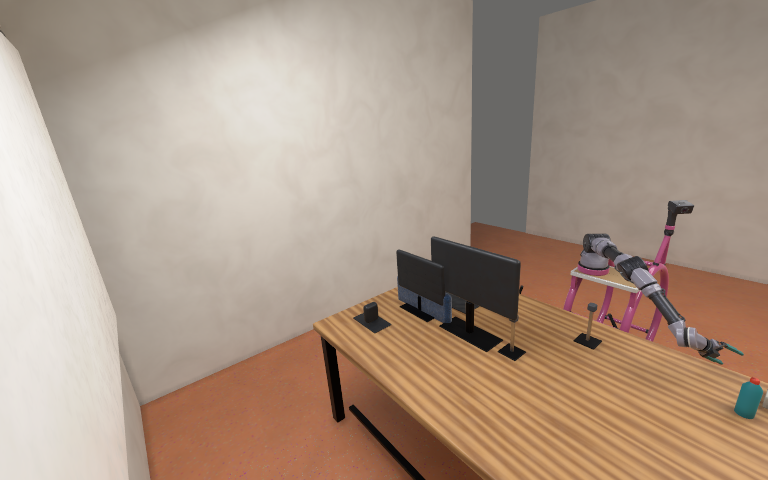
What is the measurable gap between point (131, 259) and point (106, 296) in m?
0.517

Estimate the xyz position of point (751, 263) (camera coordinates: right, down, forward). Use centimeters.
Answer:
(417.3, 26.7, 392.0)

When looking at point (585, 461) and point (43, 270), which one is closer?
point (43, 270)

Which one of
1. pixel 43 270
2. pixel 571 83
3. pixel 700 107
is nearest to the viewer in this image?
pixel 43 270

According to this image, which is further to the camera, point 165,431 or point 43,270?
point 165,431

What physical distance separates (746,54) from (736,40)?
179 mm

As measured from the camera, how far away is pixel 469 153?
4.619 metres

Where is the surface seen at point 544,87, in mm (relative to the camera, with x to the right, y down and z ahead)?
(2418, -2297, 5200)

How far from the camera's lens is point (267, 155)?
9.801ft

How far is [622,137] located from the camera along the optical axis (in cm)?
458.4

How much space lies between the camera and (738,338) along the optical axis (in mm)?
3040

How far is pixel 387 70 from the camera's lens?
3.553 m

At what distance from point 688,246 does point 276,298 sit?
4980 millimetres

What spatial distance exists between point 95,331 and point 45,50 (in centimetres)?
183.5

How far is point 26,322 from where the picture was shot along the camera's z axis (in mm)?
720

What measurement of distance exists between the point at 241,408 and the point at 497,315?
6.785 ft

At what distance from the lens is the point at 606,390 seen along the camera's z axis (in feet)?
5.232

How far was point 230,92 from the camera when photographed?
2708 millimetres

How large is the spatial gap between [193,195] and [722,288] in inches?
215.01

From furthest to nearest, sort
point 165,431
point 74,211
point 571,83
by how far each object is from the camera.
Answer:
point 571,83
point 165,431
point 74,211

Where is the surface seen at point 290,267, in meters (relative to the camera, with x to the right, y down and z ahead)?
(-0.907, 0.267, 3.349)

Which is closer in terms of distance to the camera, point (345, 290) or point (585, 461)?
point (585, 461)

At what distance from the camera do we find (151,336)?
273.0 cm
